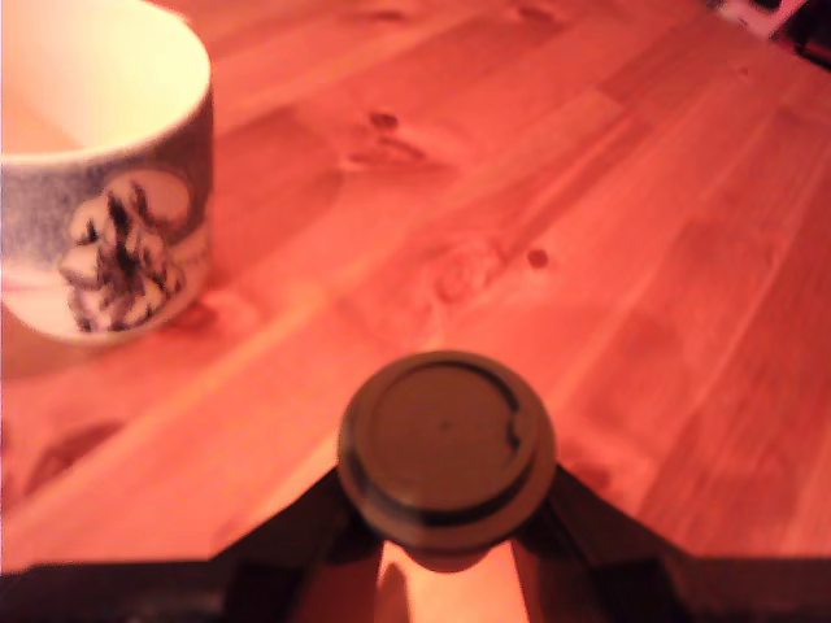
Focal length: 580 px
Reading the photo as a north-up map, which of the cup or the dark round-lidded coffee capsule at (446, 447) would you reach first when walking in from its northern edge?
the cup
Which should a helper touch first if told to work through the objects from right to left in this photo, the cup or the dark round-lidded coffee capsule at (446, 447)?
the dark round-lidded coffee capsule
Should the camera pan right to bring the cup to the centre of the shot?
no
Someone ordered these by distance from the lens, farthest first: the dark round-lidded coffee capsule at (446, 447), then the cup. Is that wrong or correct?
wrong
